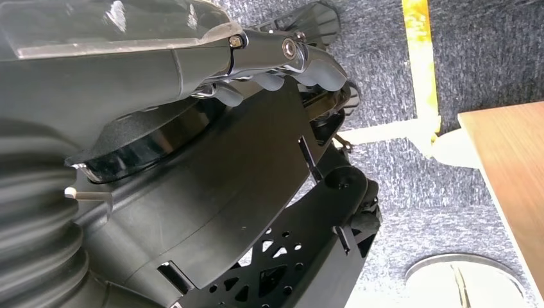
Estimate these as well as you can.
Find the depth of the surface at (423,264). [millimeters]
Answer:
approx. 706 mm
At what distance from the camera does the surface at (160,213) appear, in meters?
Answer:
approx. 0.145 m
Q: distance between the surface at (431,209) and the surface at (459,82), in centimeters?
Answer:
approx. 29.4 cm
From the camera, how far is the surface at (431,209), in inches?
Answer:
approx. 24.8 in
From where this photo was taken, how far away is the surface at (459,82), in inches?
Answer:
approx. 18.9 in
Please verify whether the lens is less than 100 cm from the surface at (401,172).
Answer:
yep
